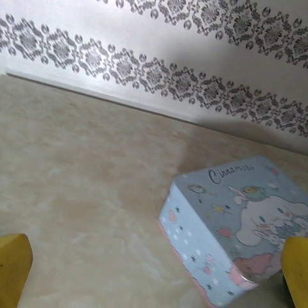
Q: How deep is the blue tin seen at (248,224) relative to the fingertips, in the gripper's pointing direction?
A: 13.2 cm
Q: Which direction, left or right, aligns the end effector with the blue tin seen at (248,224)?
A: right
